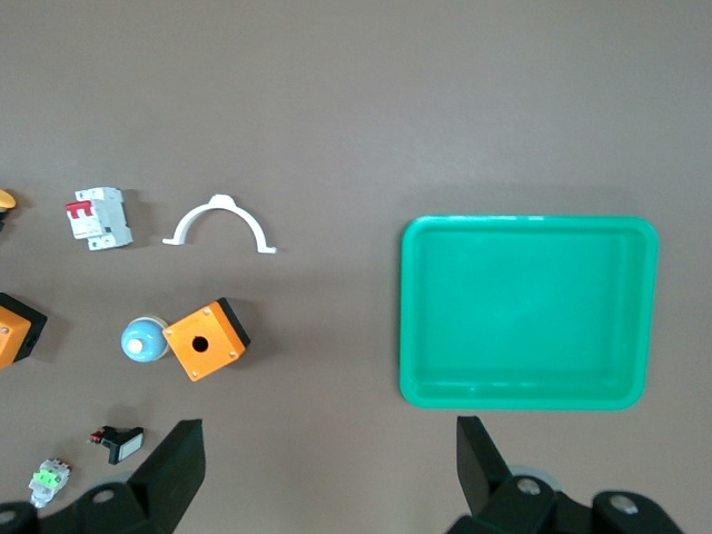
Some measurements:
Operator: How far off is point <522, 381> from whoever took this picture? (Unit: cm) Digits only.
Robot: 60.4
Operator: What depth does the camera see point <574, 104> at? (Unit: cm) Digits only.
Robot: 55.1
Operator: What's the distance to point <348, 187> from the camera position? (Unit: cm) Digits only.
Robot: 57.4
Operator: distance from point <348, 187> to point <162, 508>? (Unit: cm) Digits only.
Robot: 49.1
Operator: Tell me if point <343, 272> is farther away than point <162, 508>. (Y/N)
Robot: Y
